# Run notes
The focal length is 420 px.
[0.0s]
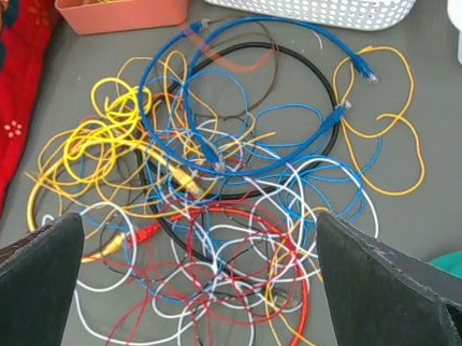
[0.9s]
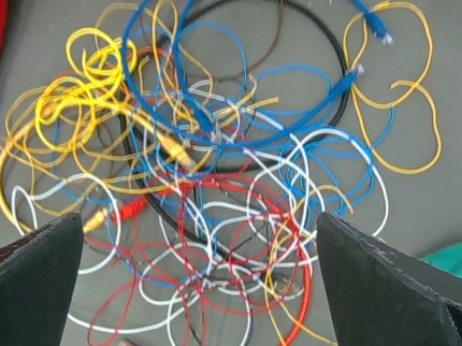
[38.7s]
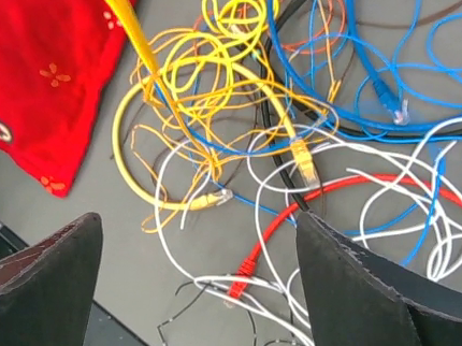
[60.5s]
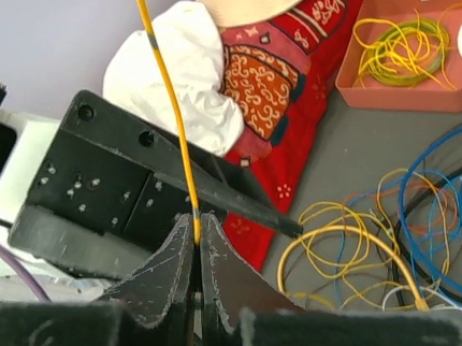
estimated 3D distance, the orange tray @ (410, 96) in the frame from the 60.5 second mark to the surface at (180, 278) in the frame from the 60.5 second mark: 61.1 centimeters.
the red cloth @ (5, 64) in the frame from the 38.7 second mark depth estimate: 41.7 centimeters.
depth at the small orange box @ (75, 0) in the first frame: 62.6 centimeters.
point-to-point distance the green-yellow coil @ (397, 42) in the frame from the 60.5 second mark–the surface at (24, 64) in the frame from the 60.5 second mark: 63.0 centimeters.
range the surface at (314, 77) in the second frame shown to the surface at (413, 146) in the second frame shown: 12.5 centimeters.
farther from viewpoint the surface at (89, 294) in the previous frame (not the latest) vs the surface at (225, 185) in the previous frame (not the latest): The surface at (225, 185) in the previous frame (not the latest).
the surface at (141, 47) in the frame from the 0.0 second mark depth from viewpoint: 60.2 centimeters.
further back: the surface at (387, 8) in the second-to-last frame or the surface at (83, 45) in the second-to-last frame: The surface at (83, 45) in the second-to-last frame.
